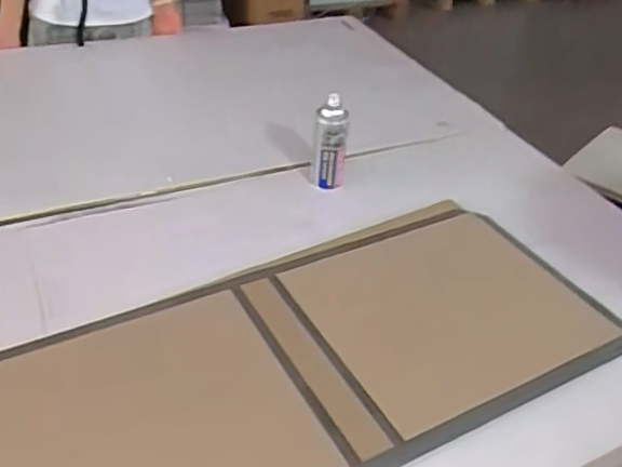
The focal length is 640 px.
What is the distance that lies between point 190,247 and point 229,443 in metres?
0.481

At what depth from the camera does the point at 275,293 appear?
3.335 feet

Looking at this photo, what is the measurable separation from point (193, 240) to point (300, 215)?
209 mm

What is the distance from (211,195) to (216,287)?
292 mm

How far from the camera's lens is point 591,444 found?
0.844 meters

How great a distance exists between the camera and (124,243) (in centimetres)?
120.7

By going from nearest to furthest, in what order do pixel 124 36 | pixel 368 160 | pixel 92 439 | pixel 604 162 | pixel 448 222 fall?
pixel 92 439 < pixel 448 222 < pixel 368 160 < pixel 604 162 < pixel 124 36

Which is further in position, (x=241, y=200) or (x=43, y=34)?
(x=43, y=34)

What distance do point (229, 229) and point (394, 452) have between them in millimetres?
576

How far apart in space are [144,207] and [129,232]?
0.185ft

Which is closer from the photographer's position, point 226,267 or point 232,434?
point 232,434

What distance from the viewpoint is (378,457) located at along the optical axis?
80.2cm

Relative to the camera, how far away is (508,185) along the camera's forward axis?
4.427 feet

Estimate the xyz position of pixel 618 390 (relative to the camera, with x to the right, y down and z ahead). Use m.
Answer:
(0.435, 0.222, 0.909)

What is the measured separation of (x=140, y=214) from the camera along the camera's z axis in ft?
3.863

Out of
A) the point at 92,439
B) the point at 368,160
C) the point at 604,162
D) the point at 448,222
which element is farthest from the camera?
the point at 604,162

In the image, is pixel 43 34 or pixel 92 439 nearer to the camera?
pixel 92 439

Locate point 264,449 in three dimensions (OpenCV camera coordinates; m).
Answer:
(-0.061, 0.280, 0.833)

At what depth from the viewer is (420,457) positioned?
2.635ft

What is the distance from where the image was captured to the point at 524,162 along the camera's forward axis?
144.1 cm

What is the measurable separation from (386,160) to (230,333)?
600mm

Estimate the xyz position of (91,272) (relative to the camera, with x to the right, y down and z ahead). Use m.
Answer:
(-0.423, 0.076, 1.235)

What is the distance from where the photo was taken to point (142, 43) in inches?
73.30
